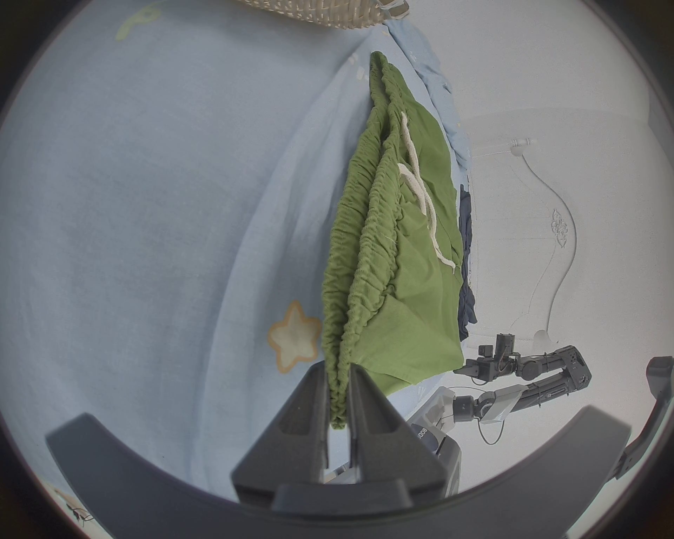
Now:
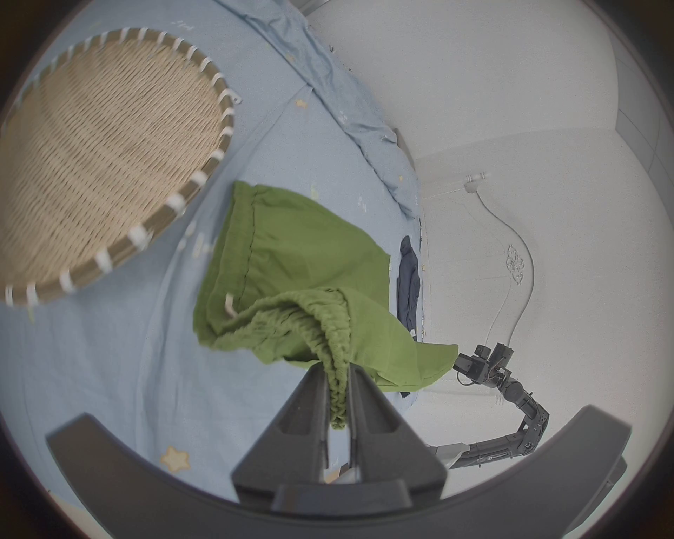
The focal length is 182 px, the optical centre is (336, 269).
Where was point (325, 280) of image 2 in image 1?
[442, 162]
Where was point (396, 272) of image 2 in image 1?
[459, 211]
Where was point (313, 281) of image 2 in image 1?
[439, 154]
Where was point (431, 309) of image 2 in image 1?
[477, 264]
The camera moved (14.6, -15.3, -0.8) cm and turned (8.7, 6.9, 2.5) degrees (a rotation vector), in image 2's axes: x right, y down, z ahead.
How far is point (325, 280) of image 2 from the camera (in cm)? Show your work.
In image 1: (442, 162)
Lens distortion: too large to triangulate
Estimated depth ≈ 28.6 cm
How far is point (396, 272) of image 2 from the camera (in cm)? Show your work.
In image 1: (459, 211)
Lens distortion: too large to triangulate
Estimated depth ≈ 66.3 cm
